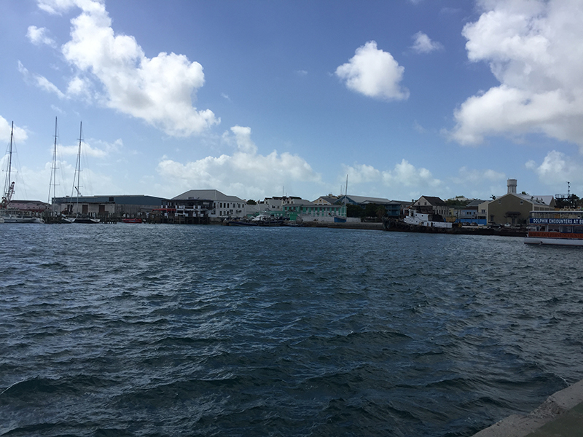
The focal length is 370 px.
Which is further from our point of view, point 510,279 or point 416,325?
point 510,279

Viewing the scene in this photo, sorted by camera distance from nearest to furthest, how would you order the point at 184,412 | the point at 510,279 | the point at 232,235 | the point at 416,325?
1. the point at 184,412
2. the point at 416,325
3. the point at 510,279
4. the point at 232,235

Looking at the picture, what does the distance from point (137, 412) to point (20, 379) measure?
2.45 m

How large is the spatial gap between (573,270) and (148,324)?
25.7 metres

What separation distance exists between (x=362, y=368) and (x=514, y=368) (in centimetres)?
296

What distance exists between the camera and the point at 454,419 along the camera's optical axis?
530 cm

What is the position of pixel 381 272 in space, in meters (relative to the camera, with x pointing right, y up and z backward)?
(5.05, -3.01, -20.59)

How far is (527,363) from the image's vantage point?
7.47 metres

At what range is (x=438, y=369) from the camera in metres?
7.09

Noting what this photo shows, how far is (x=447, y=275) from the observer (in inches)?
787

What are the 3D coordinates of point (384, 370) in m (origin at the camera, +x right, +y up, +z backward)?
(1.79, -2.93, -7.07)

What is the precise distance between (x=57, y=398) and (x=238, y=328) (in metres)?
4.39

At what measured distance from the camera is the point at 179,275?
1800 cm

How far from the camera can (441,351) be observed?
8055mm

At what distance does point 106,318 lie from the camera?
32.7ft

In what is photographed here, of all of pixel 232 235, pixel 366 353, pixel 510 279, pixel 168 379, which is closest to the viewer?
pixel 168 379

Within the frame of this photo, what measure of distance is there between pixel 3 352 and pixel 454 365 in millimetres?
9020

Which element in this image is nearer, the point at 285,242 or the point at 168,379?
the point at 168,379

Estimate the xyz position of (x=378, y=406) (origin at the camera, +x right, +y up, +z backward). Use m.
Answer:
(1.35, -2.91, -5.69)

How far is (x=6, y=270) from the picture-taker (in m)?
17.7

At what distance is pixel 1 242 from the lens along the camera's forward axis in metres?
34.1

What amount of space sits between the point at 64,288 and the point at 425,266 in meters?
19.6

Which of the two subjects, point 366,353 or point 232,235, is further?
point 232,235
